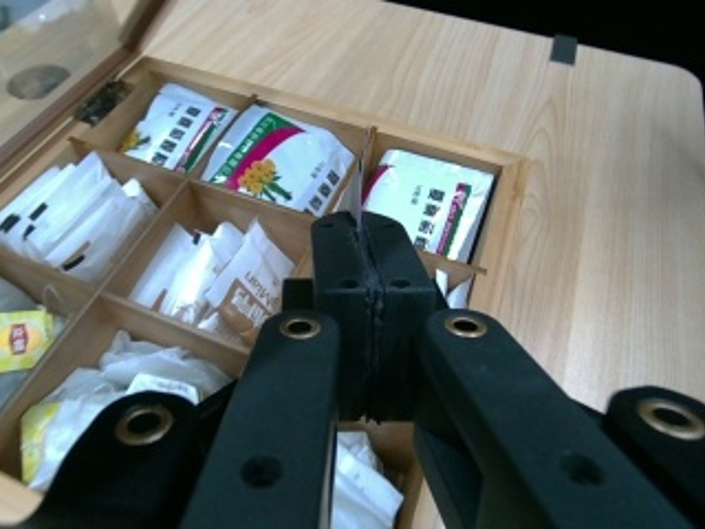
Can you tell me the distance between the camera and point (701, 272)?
309 mm

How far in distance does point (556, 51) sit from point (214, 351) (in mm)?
427

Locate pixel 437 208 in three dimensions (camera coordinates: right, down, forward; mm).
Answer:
(41, -28, 239)

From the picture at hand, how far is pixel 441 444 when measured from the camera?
77mm

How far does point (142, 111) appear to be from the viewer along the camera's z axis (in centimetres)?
26.3

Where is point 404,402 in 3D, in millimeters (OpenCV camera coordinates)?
(9, 25, 87)

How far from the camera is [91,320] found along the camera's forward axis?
18.0 centimetres

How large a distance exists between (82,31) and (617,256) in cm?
33.4

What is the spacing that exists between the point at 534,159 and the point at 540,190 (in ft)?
0.106

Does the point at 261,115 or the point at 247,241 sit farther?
the point at 261,115

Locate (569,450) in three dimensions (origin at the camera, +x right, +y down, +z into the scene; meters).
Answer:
(0.023, 0.019, 0.051)

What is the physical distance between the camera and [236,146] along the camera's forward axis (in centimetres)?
23.7

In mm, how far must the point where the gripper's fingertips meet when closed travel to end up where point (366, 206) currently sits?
138

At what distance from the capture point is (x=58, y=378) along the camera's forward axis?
0.171 meters

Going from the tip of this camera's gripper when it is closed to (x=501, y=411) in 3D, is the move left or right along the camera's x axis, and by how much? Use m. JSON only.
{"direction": "right", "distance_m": 0.020}

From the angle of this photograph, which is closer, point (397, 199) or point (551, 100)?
point (397, 199)

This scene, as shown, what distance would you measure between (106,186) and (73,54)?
0.076m

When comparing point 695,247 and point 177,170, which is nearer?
point 177,170

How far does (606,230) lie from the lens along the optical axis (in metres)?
0.324

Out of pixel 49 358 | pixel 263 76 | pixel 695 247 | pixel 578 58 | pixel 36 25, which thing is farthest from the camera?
pixel 578 58

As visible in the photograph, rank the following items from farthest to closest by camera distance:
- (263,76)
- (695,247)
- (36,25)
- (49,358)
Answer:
1. (263,76)
2. (695,247)
3. (36,25)
4. (49,358)

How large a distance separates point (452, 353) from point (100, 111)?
0.825 ft

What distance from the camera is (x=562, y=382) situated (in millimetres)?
257

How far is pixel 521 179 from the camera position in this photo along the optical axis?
0.236m

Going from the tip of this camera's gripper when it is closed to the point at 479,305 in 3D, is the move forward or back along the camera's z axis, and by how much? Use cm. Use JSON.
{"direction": "forward", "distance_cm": 8.3}

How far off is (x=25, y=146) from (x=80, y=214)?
46 millimetres

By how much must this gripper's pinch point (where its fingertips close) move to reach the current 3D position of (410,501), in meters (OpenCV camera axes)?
(0.021, 0.079, 0.044)
